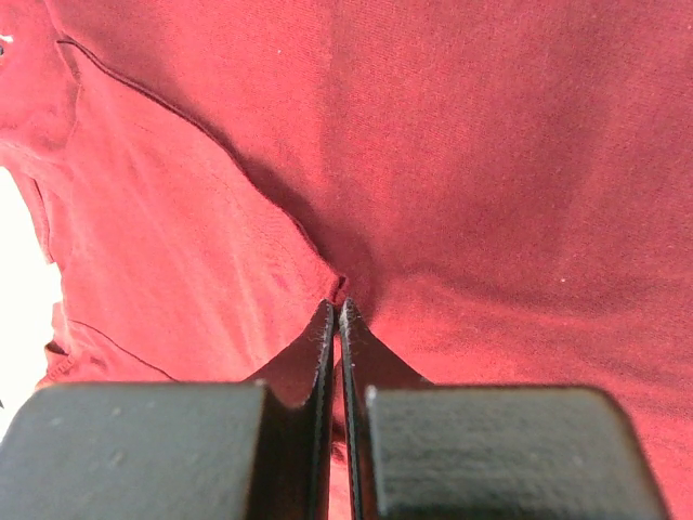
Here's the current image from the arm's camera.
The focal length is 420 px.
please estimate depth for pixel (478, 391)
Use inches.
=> Approximately 1.4 inches
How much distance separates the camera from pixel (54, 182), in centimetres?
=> Approximately 21.1 centimetres
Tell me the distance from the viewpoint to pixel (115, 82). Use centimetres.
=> Approximately 17.3 centimetres
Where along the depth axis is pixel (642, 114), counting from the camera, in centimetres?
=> Approximately 10.4 centimetres
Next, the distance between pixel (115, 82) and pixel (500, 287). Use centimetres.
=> Approximately 17.2 centimetres
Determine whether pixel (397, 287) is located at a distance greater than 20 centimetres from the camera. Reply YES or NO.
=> NO
